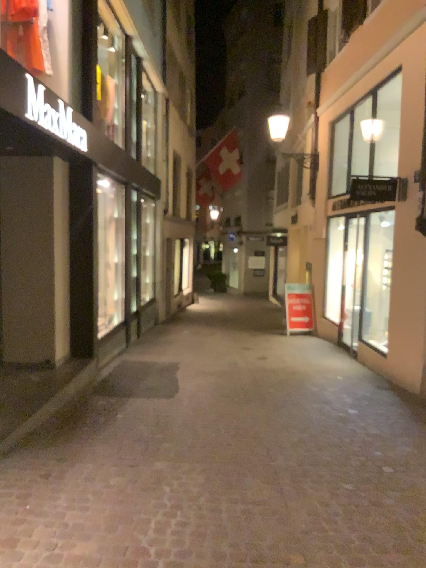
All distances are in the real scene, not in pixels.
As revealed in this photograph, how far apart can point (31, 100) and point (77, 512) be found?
3.29m

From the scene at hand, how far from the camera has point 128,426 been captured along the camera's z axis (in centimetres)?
450

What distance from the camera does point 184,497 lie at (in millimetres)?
3193

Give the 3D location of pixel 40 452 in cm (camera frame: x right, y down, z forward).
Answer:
(-135, 137, 376)

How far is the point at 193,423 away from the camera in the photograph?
465 centimetres

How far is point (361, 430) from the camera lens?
14.9ft

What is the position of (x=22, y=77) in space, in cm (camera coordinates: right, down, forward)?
(-150, -158, 377)

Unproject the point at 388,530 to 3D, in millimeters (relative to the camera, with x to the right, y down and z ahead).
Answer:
(1060, 1519, 2879)

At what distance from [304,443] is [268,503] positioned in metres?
1.14

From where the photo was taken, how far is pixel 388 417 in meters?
4.93

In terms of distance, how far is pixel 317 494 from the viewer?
10.8 feet

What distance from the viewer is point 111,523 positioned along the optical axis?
284cm

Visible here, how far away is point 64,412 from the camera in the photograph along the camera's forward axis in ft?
15.5

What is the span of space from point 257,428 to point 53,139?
11.4 ft

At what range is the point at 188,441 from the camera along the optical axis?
419cm
